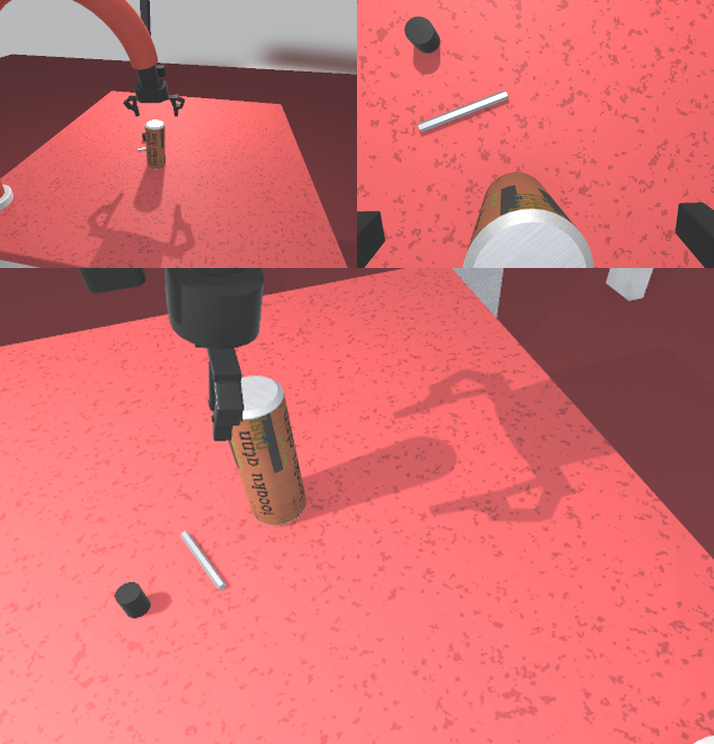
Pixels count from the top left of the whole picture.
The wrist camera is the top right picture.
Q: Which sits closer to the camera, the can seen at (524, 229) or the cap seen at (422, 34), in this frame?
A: can
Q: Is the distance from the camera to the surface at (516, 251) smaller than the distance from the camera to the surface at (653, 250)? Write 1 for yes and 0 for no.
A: 1
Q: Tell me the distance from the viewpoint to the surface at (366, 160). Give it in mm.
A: 231
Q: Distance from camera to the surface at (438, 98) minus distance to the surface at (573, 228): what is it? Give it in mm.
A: 122
